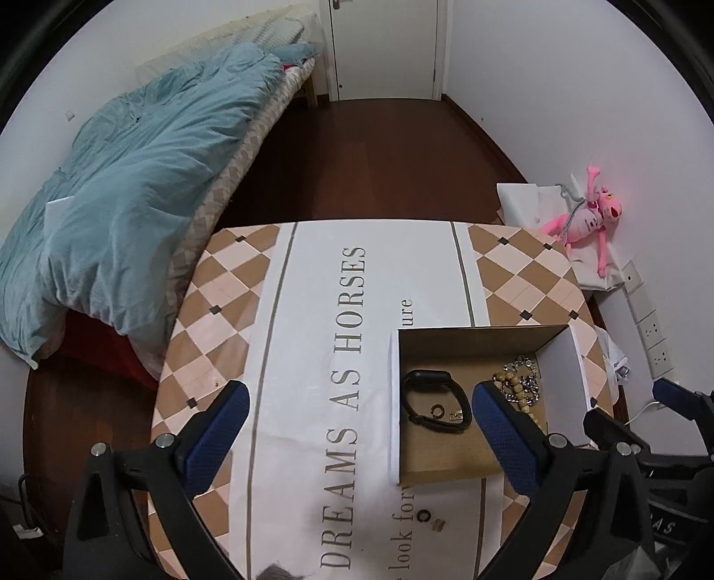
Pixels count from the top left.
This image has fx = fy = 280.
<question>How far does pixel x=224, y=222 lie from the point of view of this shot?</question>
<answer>Approx. 1.063 meters</answer>
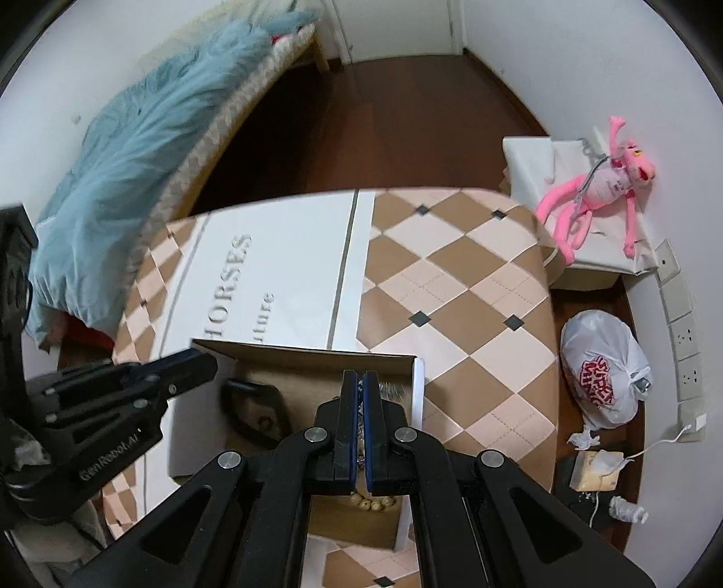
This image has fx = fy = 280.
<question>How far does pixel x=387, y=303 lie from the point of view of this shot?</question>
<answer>Approx. 0.246 meters</answer>
